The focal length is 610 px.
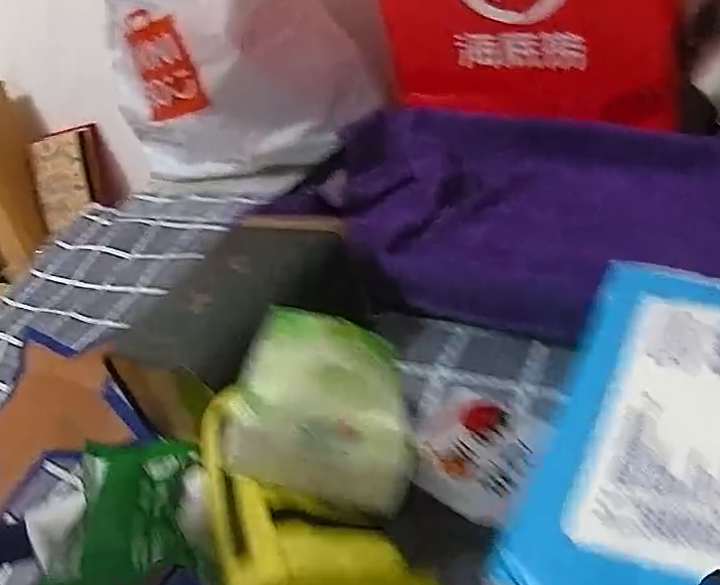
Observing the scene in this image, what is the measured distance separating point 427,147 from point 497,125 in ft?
0.19

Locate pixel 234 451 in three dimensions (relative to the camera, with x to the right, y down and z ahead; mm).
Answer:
(-36, 44, 168)

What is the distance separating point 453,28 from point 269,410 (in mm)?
375

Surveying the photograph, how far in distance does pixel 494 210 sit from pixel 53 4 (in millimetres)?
756

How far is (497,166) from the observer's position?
1.477 ft

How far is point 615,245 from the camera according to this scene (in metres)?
0.35

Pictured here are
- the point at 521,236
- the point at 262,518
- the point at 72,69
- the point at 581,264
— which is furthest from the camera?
the point at 72,69

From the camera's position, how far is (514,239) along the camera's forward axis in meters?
0.37

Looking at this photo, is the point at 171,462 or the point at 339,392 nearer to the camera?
the point at 339,392

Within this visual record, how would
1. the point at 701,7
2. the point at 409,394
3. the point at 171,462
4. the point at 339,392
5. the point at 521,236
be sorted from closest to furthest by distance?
1. the point at 339,392
2. the point at 171,462
3. the point at 409,394
4. the point at 521,236
5. the point at 701,7

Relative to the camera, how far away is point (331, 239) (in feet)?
1.01

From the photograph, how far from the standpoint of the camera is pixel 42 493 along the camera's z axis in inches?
11.46

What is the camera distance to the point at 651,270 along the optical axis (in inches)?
9.28

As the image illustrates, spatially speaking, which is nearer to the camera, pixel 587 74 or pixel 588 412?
pixel 588 412

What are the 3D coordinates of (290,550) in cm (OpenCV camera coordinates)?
(-2.0, 6.8, 15.4)

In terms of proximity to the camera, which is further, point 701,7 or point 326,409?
point 701,7

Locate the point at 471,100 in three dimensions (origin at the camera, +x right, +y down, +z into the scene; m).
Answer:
(0.085, -0.158, 0.475)

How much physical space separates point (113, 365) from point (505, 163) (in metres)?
0.32

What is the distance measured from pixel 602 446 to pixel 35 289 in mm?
478

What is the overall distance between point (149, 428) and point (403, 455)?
7.28 inches

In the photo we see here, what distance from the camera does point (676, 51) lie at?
39.0 cm

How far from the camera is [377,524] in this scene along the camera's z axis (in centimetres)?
17.7

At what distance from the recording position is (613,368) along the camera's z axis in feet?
0.65
